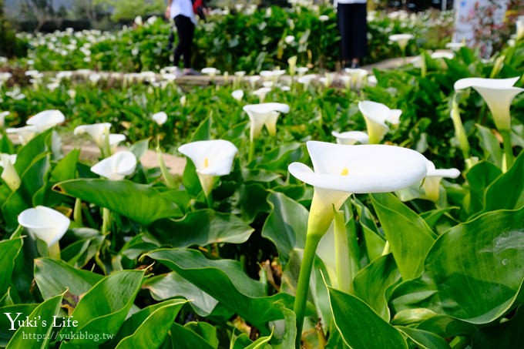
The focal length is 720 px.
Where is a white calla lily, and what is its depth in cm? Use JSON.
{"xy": [494, 96], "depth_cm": 117.8}
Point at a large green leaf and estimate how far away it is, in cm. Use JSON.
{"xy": [224, 284], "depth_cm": 96.2}
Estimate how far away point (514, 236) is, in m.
0.890
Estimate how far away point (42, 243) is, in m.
1.144
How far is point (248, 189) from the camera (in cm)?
128.9
